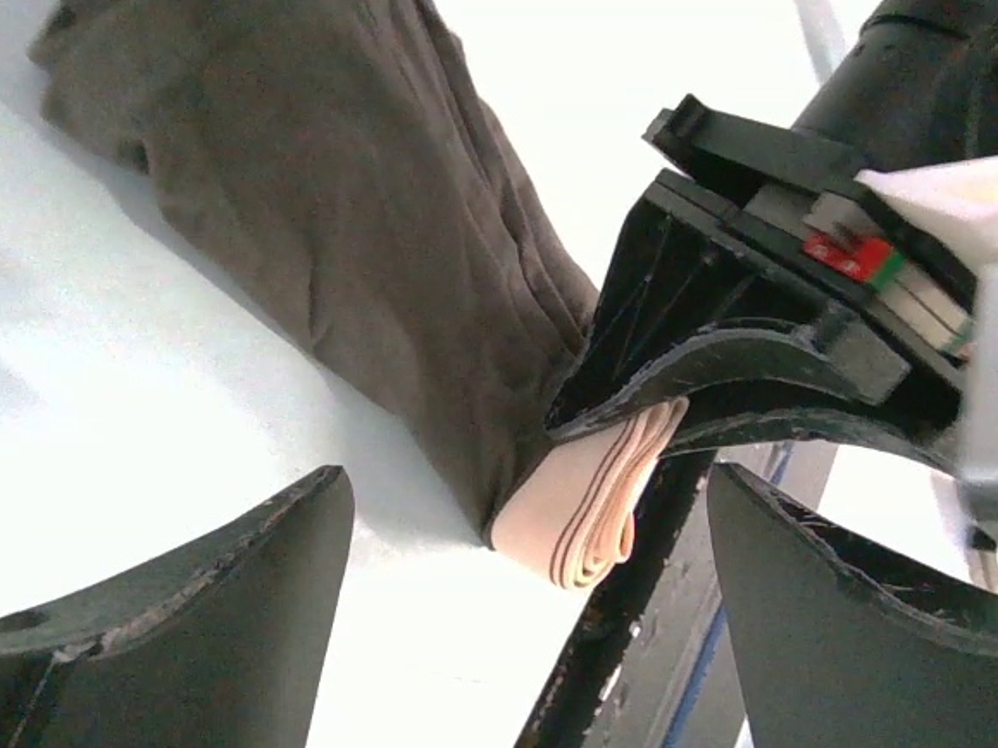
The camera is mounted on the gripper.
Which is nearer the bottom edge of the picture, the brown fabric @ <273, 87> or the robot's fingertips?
the robot's fingertips
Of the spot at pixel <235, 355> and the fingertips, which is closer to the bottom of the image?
the fingertips
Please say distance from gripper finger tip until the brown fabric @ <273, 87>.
approx. 10.6 centimetres
